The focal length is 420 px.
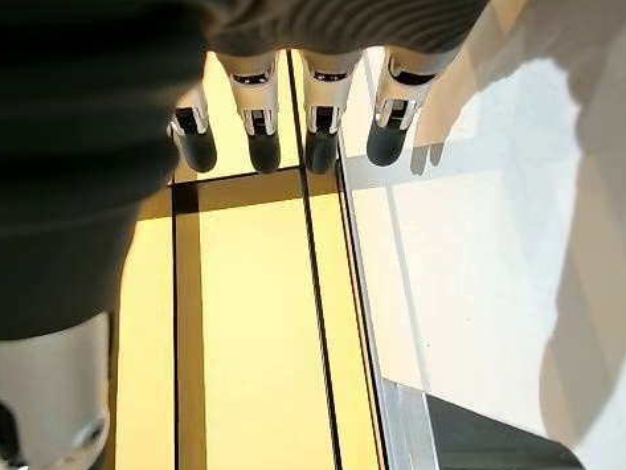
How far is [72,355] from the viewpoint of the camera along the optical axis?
66mm

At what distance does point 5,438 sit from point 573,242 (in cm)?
17.0

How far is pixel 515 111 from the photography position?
174 millimetres

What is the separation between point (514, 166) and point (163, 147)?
15.2cm

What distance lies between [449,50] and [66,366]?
0.360 feet

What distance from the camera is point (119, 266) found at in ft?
0.22

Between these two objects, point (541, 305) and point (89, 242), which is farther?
point (541, 305)

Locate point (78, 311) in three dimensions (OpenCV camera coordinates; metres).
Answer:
(-0.038, 0.012, 0.064)

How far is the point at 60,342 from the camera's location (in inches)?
2.52

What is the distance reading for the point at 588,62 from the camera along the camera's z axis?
5.58 inches

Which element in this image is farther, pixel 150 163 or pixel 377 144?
pixel 377 144

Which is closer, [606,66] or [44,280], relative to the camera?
[44,280]

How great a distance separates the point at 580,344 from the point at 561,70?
9.2 centimetres

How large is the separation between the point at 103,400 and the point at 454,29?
0.11 meters

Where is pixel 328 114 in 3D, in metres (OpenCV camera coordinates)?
(0.005, -0.044, 0.159)

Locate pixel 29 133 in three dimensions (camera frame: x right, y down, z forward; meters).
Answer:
(-0.034, -0.012, 0.048)

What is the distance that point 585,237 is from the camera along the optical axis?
148 millimetres

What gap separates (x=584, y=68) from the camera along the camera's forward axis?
143 millimetres

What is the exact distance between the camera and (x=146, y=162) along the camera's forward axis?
0.06m

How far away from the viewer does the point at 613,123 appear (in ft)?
0.45

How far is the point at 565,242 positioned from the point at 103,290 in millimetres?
152
